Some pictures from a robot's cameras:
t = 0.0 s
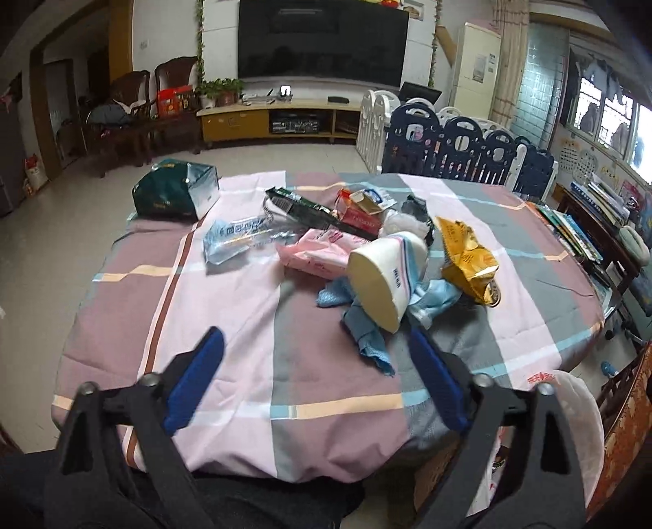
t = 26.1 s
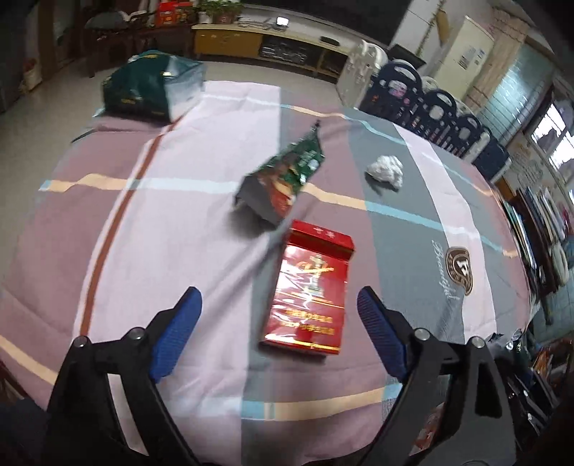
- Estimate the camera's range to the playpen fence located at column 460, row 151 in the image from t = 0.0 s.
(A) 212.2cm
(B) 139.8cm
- B
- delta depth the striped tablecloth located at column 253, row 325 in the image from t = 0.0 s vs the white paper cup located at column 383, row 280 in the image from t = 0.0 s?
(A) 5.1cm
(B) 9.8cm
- A
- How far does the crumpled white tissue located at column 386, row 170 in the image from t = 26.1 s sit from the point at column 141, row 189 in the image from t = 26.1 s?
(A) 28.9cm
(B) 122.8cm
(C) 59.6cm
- A
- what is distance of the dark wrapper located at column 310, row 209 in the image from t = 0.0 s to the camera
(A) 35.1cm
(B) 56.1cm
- A
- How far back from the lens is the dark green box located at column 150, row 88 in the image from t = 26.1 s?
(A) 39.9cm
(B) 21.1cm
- B
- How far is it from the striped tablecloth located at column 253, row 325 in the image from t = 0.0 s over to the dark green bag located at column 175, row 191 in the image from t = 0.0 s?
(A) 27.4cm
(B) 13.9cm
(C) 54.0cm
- A
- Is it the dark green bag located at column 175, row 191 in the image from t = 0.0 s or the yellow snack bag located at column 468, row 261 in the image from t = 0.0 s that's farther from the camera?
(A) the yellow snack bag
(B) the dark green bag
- B
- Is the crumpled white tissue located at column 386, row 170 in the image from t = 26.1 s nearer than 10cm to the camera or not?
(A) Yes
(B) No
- B
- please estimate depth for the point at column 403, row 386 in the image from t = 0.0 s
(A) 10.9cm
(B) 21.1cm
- B
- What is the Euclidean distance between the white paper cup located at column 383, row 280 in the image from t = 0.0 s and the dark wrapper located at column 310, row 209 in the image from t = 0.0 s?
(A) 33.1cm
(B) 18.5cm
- B
